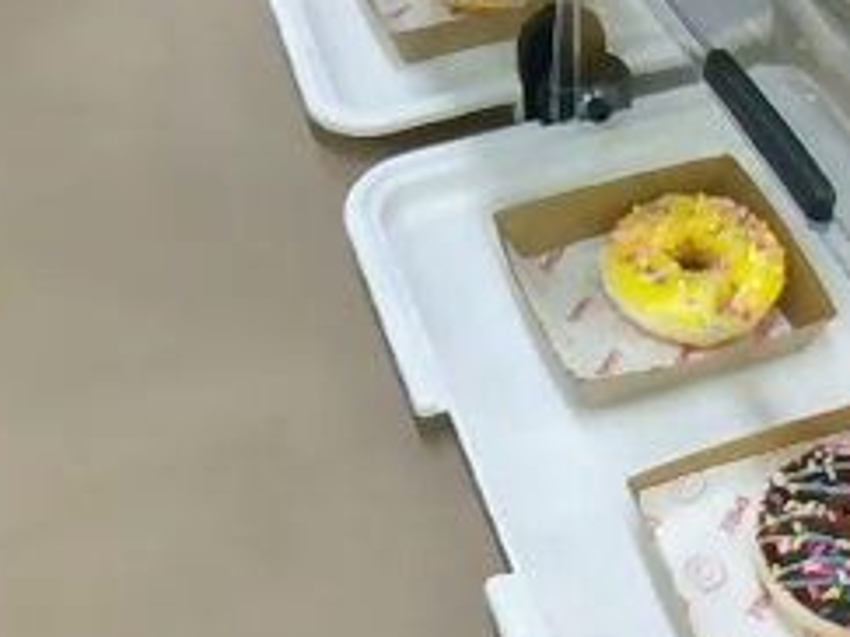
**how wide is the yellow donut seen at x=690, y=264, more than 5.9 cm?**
Yes.

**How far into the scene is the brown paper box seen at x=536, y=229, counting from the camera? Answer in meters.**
0.682 m.

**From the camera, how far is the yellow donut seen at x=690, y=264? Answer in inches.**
25.8 in.

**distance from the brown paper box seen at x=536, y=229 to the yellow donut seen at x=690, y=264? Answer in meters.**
0.086 m.

